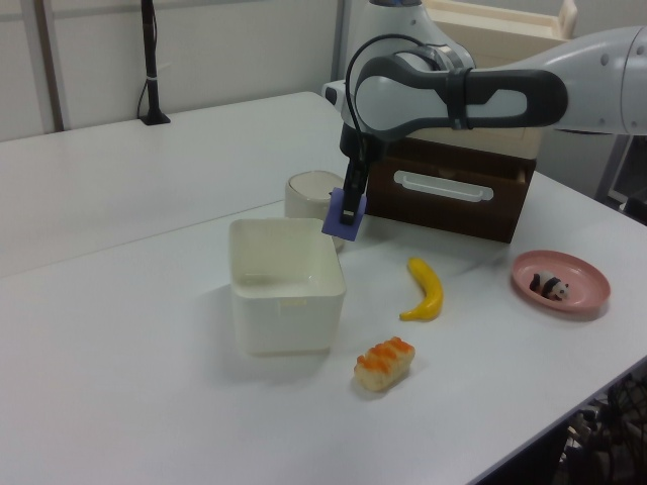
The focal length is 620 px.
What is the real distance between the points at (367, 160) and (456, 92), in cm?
26.4
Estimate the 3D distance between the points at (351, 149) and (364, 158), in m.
0.024
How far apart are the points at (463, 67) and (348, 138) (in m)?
0.207
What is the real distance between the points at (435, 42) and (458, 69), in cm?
4.5
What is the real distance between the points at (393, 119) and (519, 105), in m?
0.148
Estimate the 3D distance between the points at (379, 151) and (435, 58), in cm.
19.5
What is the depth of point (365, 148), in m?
0.911
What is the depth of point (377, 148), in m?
0.914
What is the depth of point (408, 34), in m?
0.792
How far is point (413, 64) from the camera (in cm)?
72.9
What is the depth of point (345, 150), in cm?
92.9
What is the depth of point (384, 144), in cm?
91.9
